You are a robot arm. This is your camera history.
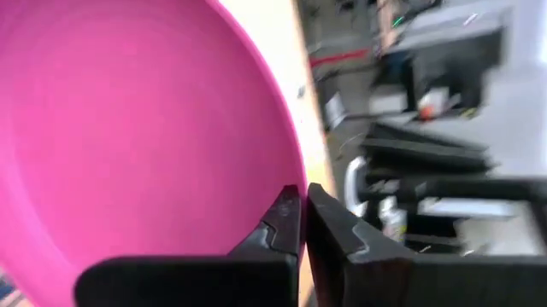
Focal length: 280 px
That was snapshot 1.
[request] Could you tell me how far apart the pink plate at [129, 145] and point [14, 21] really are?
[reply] 69 mm
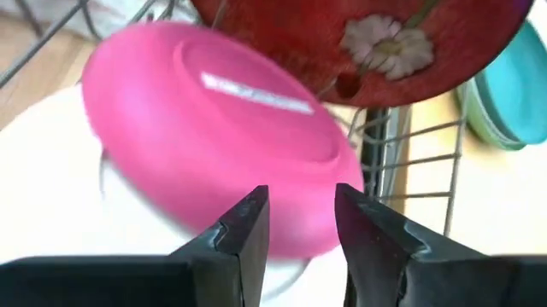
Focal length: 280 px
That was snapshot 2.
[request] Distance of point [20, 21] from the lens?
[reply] 208 mm
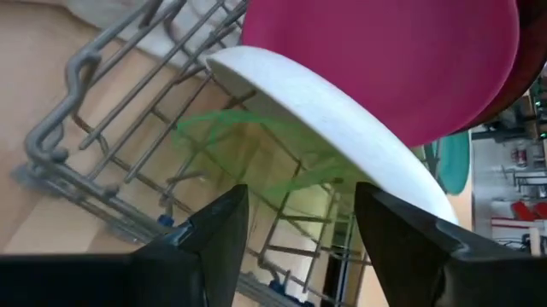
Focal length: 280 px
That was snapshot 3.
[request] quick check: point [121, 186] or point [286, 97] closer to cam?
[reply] point [286, 97]
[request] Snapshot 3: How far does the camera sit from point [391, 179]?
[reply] 105 mm
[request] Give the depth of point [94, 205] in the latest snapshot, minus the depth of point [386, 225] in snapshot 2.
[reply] 116 mm
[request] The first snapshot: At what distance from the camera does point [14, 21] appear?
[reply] 118 mm
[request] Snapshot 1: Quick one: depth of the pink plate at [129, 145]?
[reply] 139 mm
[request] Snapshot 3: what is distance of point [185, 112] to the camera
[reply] 242 mm
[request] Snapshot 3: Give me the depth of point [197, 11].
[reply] 263 mm
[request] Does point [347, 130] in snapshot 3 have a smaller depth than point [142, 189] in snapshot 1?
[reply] yep
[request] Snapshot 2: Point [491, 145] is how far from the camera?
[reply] 487 mm
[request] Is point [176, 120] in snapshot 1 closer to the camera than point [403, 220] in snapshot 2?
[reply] nope
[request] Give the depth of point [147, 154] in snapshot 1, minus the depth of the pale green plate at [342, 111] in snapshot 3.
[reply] 29 mm
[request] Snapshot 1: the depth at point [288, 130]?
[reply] 104 mm
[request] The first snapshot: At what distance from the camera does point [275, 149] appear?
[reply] 115 mm
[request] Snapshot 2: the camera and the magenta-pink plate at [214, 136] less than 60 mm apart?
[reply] nope
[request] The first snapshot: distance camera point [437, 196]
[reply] 1644 mm
